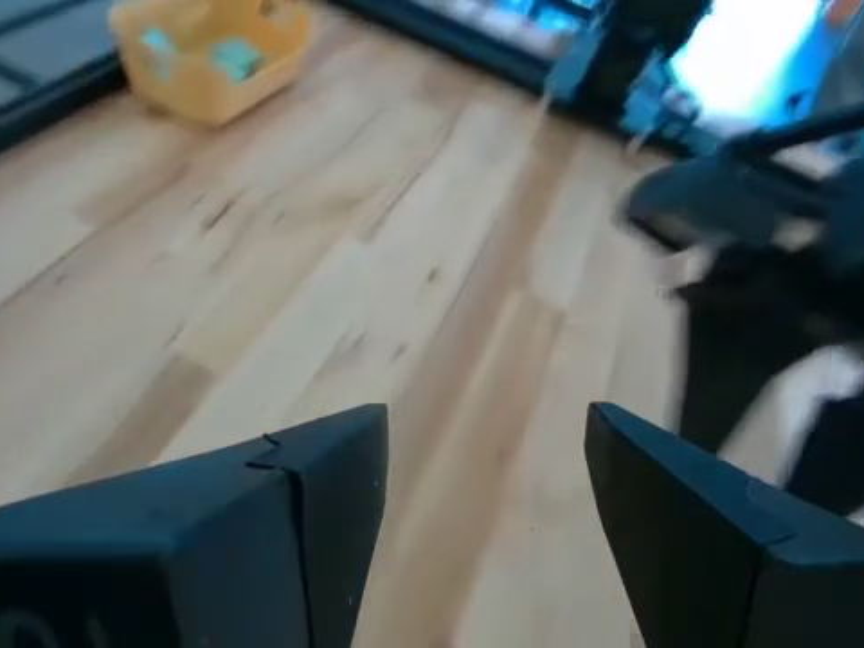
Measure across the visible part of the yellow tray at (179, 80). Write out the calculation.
True size ~ 14.4 cm
Edge pixels: (123, 63), (301, 63)
Size in the image = 301 - 123 = 178 px
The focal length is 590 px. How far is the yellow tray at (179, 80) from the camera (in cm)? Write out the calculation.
Depth = focal length * true size / size in the image = 590 * 14.4 / 178 = 47.7 cm
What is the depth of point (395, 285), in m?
0.417
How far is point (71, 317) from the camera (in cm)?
33.6
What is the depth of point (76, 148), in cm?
42.0
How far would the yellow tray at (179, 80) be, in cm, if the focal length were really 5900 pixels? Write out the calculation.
Depth = focal length * true size / size in the image = 5900 * 14.4 / 178 = 477.3 cm
